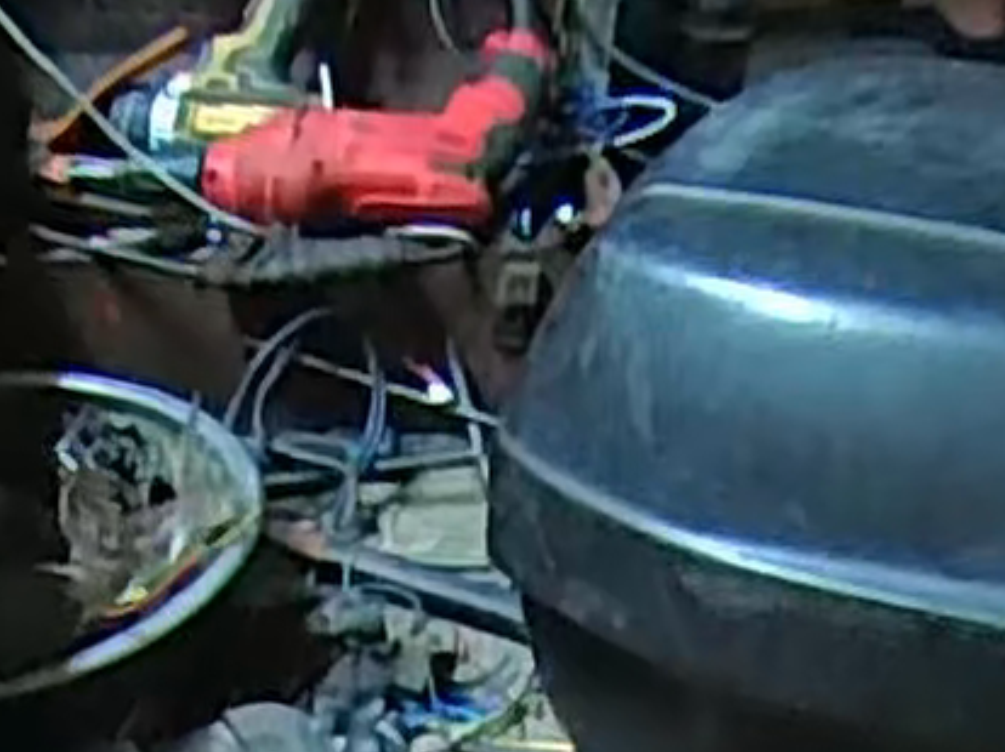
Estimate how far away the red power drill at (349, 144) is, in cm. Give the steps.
Edges: (199, 190), (553, 58)
Actual size ≈ 23.4 cm
Apparent size = √((553 - 199)² + (190 - 58)²) = 378 px
Focal length ≈ 1890 px
Distance = focal length × actual size / apparent size = 1890 × 23.4 / 378 = 117.0 cm
